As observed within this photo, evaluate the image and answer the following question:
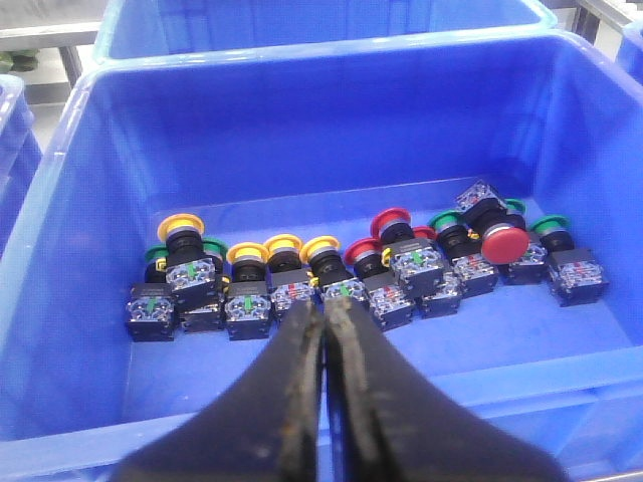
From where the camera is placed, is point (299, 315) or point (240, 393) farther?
point (299, 315)

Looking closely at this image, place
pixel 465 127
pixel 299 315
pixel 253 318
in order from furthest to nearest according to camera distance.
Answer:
pixel 465 127, pixel 253 318, pixel 299 315

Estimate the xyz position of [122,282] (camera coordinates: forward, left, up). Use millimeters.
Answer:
(398, 161, -51)

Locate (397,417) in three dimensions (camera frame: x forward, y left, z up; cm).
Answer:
(6.5, -1.0, -2.6)

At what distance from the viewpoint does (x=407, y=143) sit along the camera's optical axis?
49.8 cm

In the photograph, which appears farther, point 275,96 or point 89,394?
point 275,96

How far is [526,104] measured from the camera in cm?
48.1

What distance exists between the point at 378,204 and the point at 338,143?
8.0 cm

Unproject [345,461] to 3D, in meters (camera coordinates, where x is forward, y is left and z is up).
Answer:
(0.081, -0.004, -0.040)

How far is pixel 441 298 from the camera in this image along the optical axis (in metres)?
0.403

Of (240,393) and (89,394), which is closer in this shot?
(240,393)

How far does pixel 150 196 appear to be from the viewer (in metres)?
0.489

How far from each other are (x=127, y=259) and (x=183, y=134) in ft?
0.402

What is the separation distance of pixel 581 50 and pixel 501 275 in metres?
0.201

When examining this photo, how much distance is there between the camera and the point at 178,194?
498 mm

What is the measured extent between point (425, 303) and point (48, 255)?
27.4 centimetres

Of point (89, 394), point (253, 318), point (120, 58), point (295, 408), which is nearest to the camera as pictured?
point (295, 408)

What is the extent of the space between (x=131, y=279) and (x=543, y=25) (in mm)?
427

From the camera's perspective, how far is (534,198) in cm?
51.2

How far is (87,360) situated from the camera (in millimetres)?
317

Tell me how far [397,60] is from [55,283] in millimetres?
316

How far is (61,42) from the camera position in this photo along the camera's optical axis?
0.976 metres

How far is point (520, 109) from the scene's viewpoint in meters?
0.487
